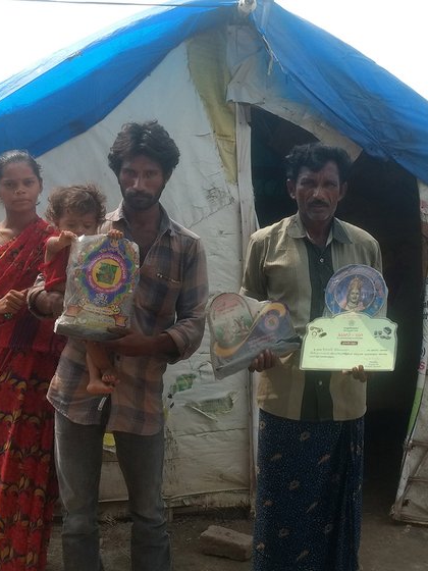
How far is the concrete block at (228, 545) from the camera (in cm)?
341.0
